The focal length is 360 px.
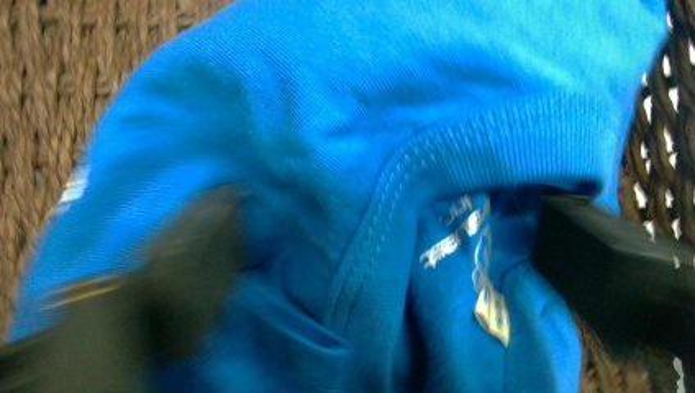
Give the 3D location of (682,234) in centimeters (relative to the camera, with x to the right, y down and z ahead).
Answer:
(14.8, 1.7, 15.6)

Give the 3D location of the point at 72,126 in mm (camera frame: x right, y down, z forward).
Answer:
(-107, -27, 138)

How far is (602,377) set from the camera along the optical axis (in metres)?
0.143

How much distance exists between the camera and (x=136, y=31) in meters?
0.146

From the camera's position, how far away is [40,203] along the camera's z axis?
13.3cm

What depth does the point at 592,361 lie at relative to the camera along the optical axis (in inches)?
5.63

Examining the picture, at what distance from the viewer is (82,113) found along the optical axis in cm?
13.9

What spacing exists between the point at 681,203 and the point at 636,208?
0.88 inches

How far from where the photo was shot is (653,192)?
0.518ft

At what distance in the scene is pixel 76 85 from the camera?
0.141 m

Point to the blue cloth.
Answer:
(328, 99)

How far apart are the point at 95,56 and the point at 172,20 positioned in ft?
0.111

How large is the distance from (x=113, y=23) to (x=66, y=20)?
1.8cm

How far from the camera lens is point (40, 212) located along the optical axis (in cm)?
13.3
